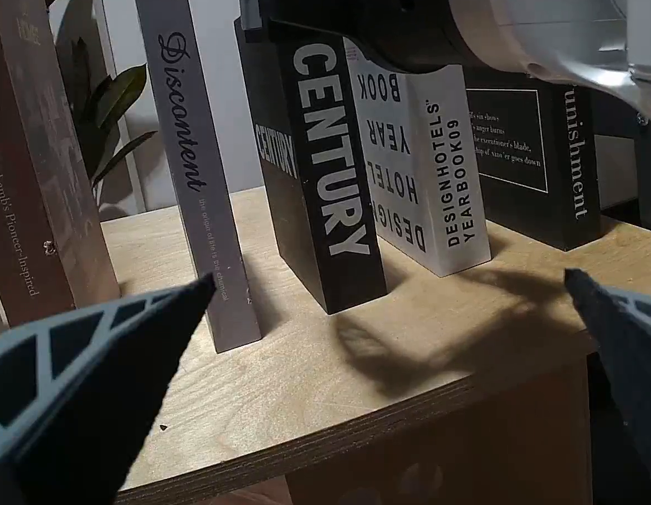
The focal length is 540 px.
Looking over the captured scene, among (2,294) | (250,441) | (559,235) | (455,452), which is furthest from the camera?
(455,452)

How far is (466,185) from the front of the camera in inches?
15.49

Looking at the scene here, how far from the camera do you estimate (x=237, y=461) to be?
0.272 metres

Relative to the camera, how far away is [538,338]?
305mm

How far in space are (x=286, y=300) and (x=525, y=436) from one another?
0.275 m

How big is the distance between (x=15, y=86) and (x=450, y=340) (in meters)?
0.292

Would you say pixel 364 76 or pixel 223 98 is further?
pixel 223 98

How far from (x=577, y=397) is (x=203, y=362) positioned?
0.282 m

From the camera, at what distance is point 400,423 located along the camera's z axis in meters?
0.287

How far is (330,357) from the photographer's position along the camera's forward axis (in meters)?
0.337

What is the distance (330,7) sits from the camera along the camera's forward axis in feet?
0.727

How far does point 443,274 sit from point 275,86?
0.186 metres

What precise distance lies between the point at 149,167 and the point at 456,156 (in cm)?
159.7

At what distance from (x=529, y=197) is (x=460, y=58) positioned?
0.246 metres

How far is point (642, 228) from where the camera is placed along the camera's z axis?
416mm

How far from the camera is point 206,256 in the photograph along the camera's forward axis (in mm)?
352

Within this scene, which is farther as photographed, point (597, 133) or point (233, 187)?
point (233, 187)

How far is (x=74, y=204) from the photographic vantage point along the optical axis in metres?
0.404

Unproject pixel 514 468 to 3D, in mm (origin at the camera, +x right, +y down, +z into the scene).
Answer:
(191, 228, 563)

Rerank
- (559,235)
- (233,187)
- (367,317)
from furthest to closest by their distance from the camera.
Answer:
(233,187) → (559,235) → (367,317)

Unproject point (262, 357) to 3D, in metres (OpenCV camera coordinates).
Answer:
(-0.040, 0.066, 0.356)

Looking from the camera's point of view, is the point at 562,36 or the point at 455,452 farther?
the point at 455,452

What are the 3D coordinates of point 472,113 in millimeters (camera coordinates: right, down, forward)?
(133, -124, 475)
